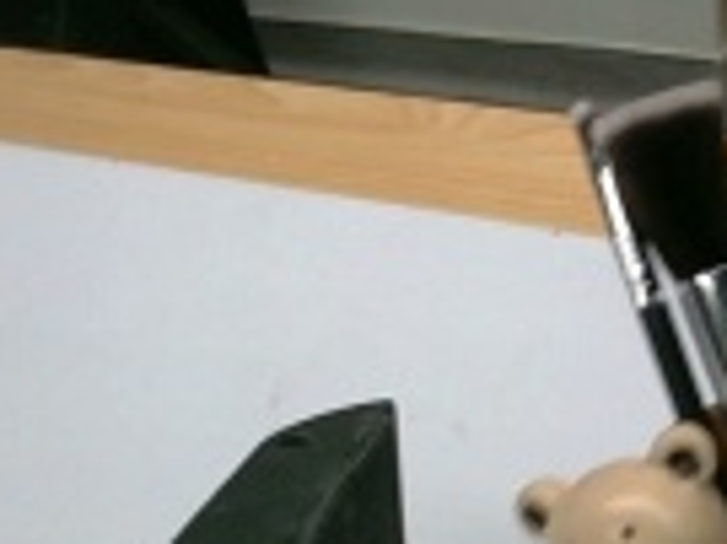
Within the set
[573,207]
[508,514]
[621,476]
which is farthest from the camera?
[573,207]

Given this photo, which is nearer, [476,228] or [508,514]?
[508,514]

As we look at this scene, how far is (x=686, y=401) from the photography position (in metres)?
0.194

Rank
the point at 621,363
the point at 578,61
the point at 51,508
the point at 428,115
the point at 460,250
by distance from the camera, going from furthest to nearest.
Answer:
the point at 578,61 > the point at 428,115 > the point at 460,250 > the point at 51,508 > the point at 621,363

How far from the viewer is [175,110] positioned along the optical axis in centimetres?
57.7

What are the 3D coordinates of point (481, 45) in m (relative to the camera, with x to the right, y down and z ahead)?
(0.175, -0.324, 1.736)

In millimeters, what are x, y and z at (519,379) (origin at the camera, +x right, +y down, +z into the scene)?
(45, 31, 340)

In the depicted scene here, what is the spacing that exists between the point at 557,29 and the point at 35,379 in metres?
1.331

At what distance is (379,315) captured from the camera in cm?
38.3

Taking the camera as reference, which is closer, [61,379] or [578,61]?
[61,379]

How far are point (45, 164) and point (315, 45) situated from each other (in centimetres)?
138.6

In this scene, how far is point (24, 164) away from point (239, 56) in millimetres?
1197

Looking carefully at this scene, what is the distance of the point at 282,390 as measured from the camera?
36.8 cm

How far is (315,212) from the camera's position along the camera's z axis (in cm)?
44.0

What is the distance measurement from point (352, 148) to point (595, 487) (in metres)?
0.353

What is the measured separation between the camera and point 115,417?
0.380m

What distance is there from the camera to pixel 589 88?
1613mm

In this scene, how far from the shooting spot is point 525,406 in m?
0.331

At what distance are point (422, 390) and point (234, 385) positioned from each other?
0.061 metres

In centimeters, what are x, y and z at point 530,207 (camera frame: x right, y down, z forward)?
(6.2, -2.4, 44.1)

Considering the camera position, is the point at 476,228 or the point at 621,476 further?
the point at 476,228

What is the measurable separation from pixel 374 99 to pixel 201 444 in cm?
22.5

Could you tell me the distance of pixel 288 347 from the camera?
38.3cm
